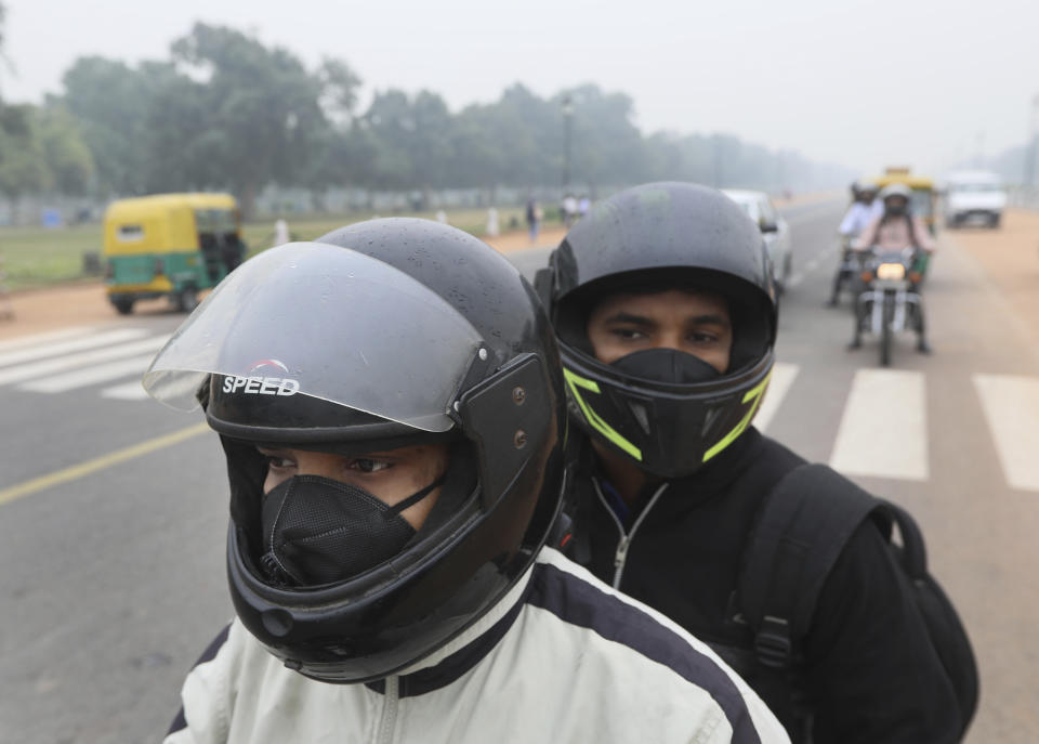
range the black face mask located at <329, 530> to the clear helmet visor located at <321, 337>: 0.120 metres
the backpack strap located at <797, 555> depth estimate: 0.907 metres
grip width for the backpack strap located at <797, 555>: 0.063 metres
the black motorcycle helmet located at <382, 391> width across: 0.265 metres
